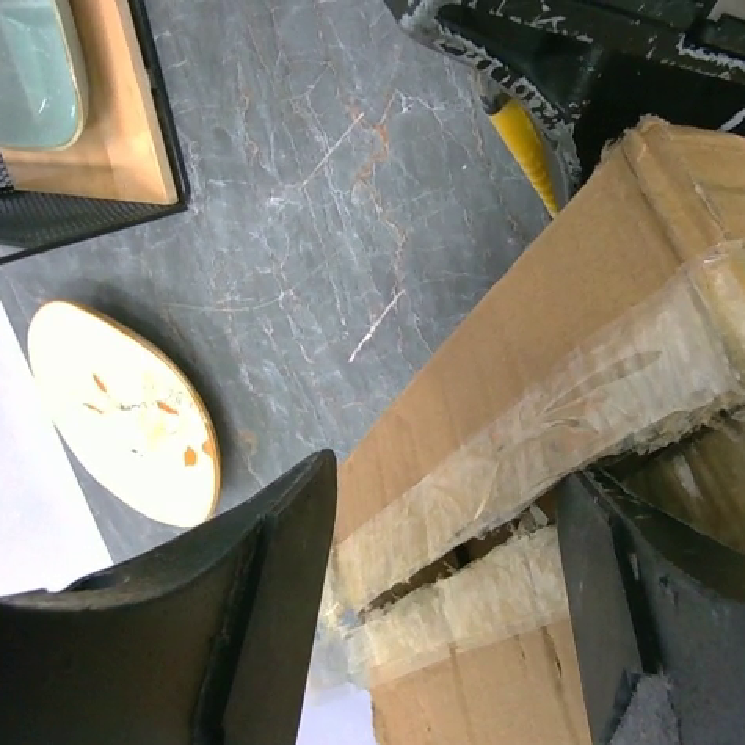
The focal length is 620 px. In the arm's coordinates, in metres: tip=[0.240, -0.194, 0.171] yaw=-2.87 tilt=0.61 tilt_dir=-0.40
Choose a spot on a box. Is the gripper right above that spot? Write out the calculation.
Box: pixel (726, 281)
Where the gripper would land: (464, 434)
Offset right in the picture: about 0.054 m
Offset up in the picture: about 0.055 m
Picture right, in the arm's axes = (cos(yaw), sin(yaw)) = (cos(-2.87), sin(-2.87)) = (-0.963, -0.268)
Picture up, in the arm's axes = (-sin(yaw), cos(yaw)) = (0.268, -0.963)
Move = offset right * picture right + offset up * picture up = 0.054 * (-0.963, -0.268) + 0.055 * (0.268, -0.963) = (-0.037, -0.067) m
New position = tip + move = (0.240, -0.194) + (-0.037, -0.067) = (0.203, -0.261) m
Length of the move = sqrt((-0.037)^2 + (-0.067)^2) = 0.077 m
Lined up (within 0.02 m)? 0.077 >= 0.02, so no
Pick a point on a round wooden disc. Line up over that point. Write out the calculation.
Round wooden disc: pixel (130, 416)
Where the gripper would land: (464, 434)
Offset right in the picture: about -0.375 m
Offset up in the picture: about -0.183 m, after correcting for the viewing angle (in raw pixels, the point is above the landing spot)
Picture right, in the arm's axes = (cos(yaw), sin(yaw)) = (cos(-2.87), sin(-2.87)) = (-0.963, -0.268)
Picture up, in the arm's axes = (-sin(yaw), cos(yaw)) = (0.268, -0.963)
Move = offset right * picture right + offset up * picture up = -0.375 * (-0.963, -0.268) + (-0.183) * (0.268, -0.963) = (0.312, 0.277) m
New position = tip + move = (0.240, -0.194) + (0.312, 0.277) = (0.552, 0.083) m
Length of the move = sqrt(0.312^2 + 0.277^2) = 0.417 m
Lined up to begin with (within 0.02 m)? 0.417 >= 0.02, so no
